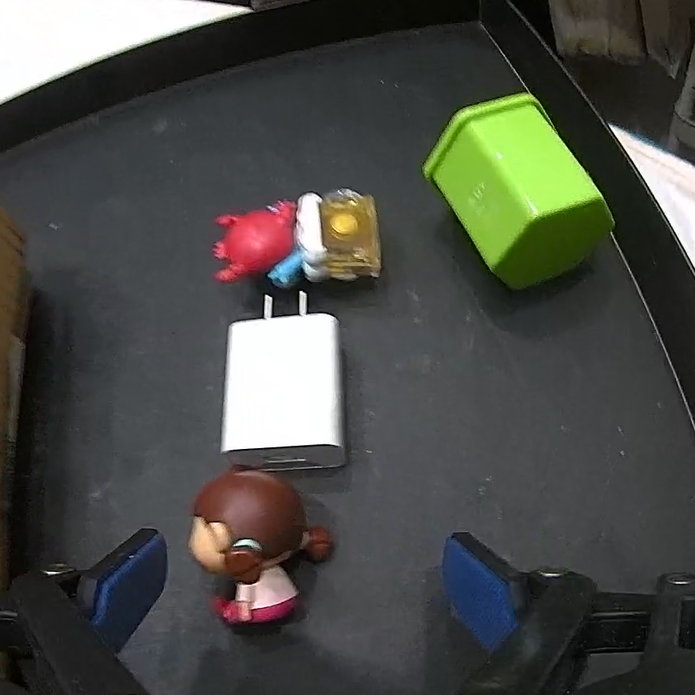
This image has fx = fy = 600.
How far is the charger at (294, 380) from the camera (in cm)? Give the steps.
True span ≈ 3.6 cm
Opposite edges: (225, 383), (340, 379)
Span in pixels = √((340 - 225)² + (383 - 379)²) = 115 px
Distance = focal length × true span / span in pixels = 600 × 3.6 / 115 = 18.8 cm
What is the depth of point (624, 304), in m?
0.193
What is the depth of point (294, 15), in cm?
26.8
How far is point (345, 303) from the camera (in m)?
0.212
